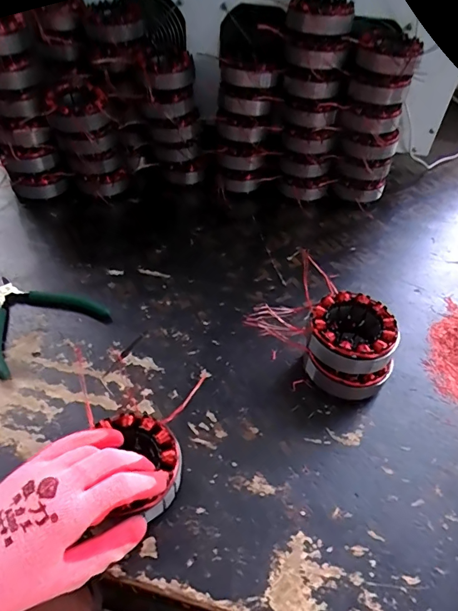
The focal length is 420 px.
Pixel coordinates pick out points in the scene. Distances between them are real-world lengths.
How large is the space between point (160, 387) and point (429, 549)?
10.89 inches

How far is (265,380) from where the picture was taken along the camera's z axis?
1.470 ft

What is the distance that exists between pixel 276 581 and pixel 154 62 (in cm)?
65.0

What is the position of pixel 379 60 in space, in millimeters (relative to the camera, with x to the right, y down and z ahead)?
(199, -323, 553)

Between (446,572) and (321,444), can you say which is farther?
(321,444)

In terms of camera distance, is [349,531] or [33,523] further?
[349,531]

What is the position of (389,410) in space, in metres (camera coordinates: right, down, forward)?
(0.165, 0.107, 0.429)

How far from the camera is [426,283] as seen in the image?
0.57 metres

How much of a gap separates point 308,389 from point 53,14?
64.4cm

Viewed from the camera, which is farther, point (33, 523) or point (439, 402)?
point (439, 402)

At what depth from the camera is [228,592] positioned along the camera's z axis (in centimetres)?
31.1

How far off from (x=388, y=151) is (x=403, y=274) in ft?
0.62

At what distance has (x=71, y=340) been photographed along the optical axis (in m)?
0.47

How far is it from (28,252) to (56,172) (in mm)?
145

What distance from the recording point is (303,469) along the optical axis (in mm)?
382

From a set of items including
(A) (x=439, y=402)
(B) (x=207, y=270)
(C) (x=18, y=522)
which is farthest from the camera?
(B) (x=207, y=270)

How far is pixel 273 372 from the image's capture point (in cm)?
45.8

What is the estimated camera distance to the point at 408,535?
1.136 ft

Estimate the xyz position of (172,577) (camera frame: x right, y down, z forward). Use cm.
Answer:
(-4.2, 20.3, 31.4)

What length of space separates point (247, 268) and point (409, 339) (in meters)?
0.23

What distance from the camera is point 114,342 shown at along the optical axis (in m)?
0.47

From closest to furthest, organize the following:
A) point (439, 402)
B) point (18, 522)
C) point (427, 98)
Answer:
point (18, 522) < point (439, 402) < point (427, 98)

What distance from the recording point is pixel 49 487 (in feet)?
0.88
